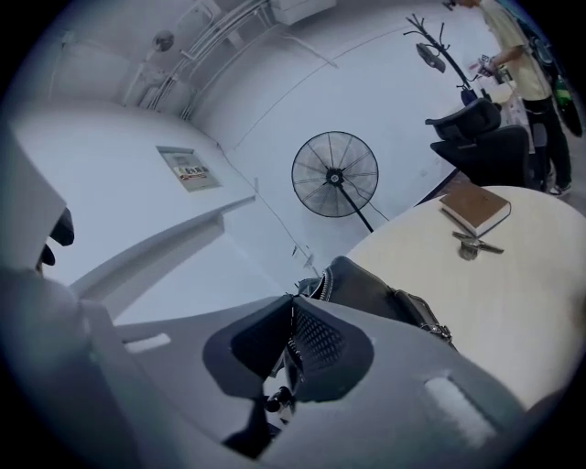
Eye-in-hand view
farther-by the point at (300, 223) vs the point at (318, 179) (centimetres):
47.1
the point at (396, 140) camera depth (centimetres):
115.3
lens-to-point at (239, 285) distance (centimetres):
87.3
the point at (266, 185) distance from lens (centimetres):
155.2
